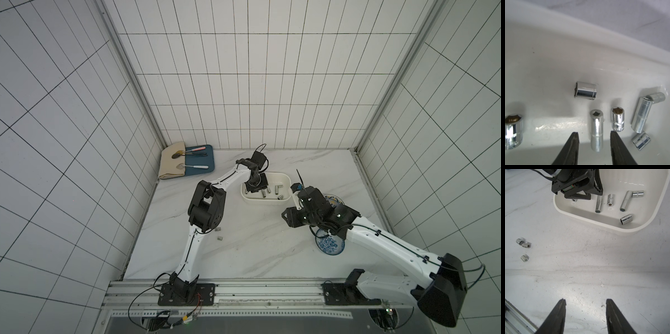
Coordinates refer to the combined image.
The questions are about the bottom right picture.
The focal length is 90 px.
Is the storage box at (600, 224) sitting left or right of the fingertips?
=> Right, as far as I can tell.
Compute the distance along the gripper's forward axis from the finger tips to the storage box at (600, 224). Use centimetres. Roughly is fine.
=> 14 centimetres more.
